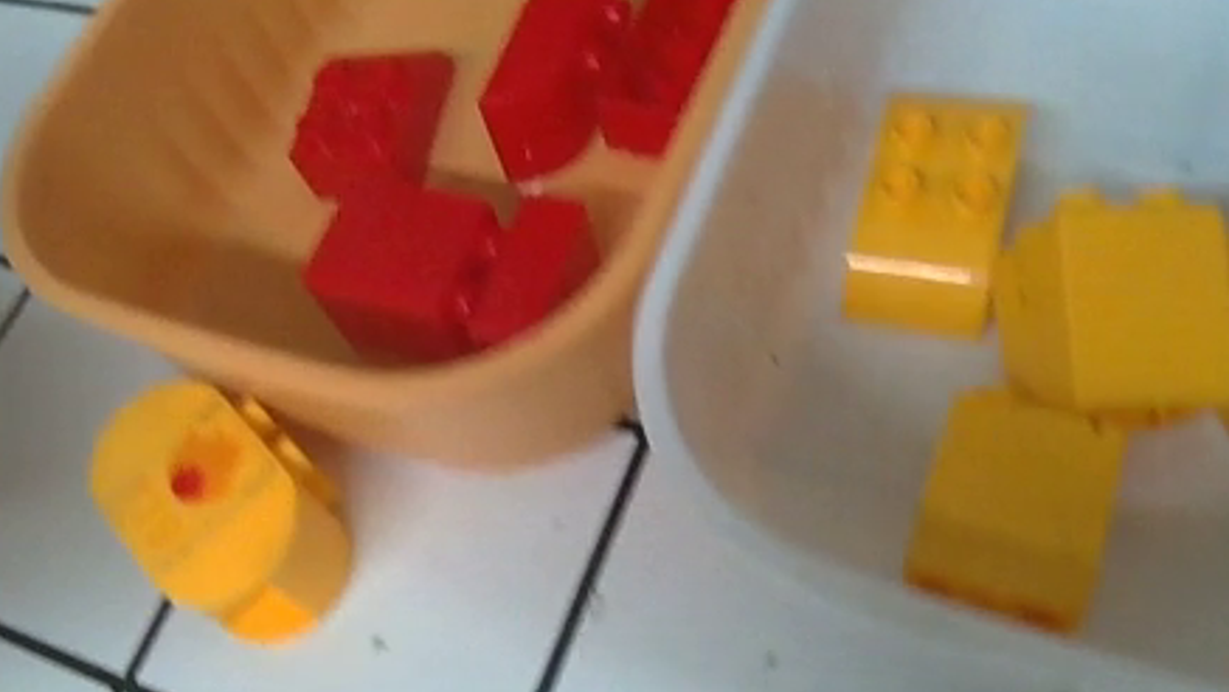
Q1. If a horizontal line sweeps up the photo from its bottom edge, which would it touch first, the red lego at column 670, row 43 or the yellow brick at column 932, row 212?
(A) the yellow brick
(B) the red lego
A1. (A) the yellow brick

Q2. Scanning the photo from the right edge inward, does the red lego at column 670, row 43 show up later than the yellow brick at column 932, row 212?
(A) no
(B) yes
A2. (B) yes

Q3. If a detector's box slid from the red lego at column 670, row 43 onto the yellow brick at column 932, row 212 by mistake, did it slide right or left?
(A) left
(B) right
A3. (B) right

